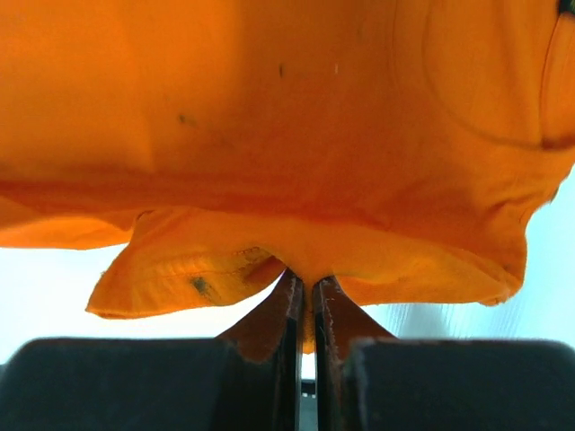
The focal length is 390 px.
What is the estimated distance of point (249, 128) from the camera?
0.753ft

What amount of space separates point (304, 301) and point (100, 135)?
191 mm

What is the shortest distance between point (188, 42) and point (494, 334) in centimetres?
31.8

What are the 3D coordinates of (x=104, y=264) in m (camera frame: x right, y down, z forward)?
(-0.141, 0.038, 0.307)

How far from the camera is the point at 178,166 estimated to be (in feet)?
0.796

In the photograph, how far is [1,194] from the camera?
25.0cm

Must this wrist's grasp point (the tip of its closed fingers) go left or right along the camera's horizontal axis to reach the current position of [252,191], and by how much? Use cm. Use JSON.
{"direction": "left", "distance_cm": 2.9}

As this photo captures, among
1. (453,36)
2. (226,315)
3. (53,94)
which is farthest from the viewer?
(226,315)

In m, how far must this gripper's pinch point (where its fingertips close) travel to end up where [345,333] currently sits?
0.072

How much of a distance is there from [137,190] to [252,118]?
0.280ft

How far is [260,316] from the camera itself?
0.293ft

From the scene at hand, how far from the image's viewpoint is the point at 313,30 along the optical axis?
20.1 centimetres

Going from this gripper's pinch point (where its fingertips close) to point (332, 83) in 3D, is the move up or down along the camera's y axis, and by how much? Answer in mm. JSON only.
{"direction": "up", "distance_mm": 92}

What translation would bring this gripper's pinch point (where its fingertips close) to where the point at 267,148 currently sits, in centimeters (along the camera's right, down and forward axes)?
(-1.9, -6.0, 8.3)

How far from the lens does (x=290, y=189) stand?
0.772 feet

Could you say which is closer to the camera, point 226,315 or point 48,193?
point 48,193

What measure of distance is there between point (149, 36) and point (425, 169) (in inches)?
6.70

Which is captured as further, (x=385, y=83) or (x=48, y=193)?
(x=48, y=193)

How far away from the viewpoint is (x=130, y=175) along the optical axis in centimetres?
24.6

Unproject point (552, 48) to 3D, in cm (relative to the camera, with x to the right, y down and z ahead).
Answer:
(13.4, -8.5, 18.8)

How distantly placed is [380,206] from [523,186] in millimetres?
85

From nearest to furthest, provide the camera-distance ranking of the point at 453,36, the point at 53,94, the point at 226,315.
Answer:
1. the point at 453,36
2. the point at 53,94
3. the point at 226,315

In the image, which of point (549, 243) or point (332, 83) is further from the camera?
point (549, 243)

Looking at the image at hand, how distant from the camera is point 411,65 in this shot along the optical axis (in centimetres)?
20.3

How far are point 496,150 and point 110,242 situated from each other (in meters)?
0.248

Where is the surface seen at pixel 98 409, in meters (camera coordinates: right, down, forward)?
(-0.015, 0.015, 0.031)

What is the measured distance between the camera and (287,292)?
0.342 feet
